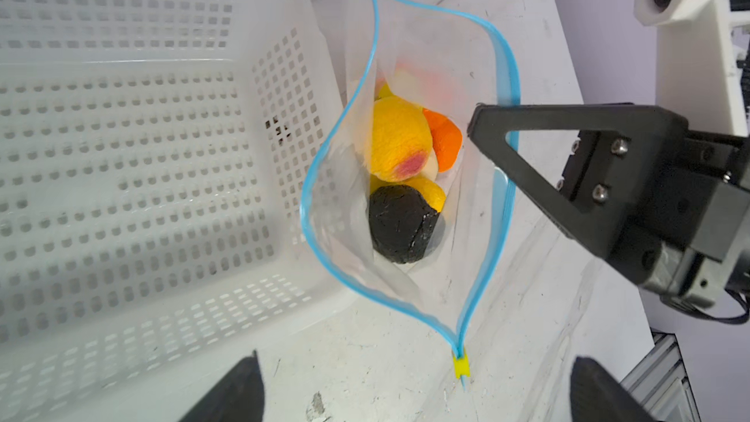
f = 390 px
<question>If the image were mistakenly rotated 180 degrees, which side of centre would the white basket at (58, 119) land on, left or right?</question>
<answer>right</answer>
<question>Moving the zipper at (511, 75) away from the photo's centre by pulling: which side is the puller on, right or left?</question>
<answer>right</answer>
